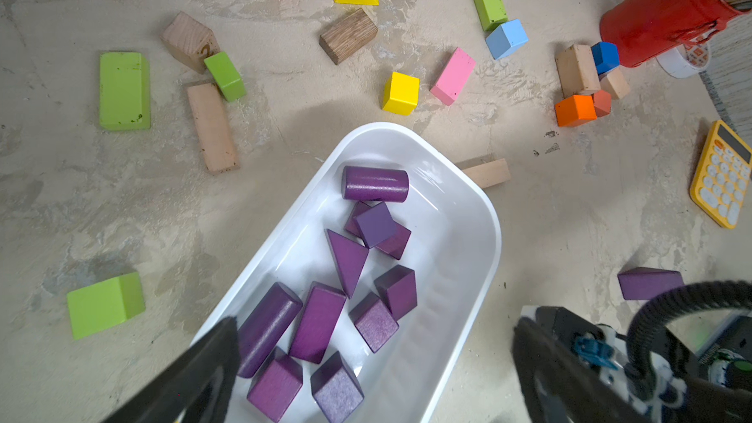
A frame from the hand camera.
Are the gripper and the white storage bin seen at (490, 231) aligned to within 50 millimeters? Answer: nope
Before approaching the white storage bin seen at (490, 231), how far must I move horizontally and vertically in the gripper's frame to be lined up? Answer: You'd move 97 millimeters right and 65 millimeters down.
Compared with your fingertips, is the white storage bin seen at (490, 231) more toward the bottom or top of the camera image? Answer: The white storage bin seen at (490, 231) is nearer the top of the camera image than the fingertips.
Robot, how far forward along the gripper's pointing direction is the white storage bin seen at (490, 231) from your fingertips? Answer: Looks like 131 millimeters.
